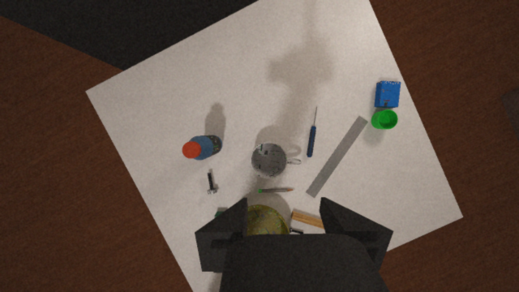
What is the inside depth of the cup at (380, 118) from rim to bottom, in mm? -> 25
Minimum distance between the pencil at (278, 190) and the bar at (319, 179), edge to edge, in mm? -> 29
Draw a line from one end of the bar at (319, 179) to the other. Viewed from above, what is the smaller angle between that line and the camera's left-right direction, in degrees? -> 56
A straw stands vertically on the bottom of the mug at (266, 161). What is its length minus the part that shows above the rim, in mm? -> 64
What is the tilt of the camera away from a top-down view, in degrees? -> 4
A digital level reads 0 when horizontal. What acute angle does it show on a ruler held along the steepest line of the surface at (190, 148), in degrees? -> 0
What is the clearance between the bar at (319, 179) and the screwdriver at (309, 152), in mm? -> 41
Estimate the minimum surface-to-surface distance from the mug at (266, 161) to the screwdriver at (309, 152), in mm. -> 31
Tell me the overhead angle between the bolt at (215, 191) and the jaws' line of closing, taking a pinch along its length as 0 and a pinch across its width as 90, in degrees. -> 81
